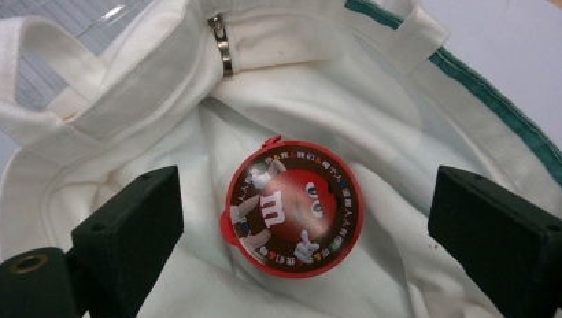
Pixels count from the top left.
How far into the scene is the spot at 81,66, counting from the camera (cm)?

18.0

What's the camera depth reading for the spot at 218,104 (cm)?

22.8

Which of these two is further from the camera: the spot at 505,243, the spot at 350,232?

spot at 350,232

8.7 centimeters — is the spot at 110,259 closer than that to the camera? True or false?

true

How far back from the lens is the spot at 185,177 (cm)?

19.5

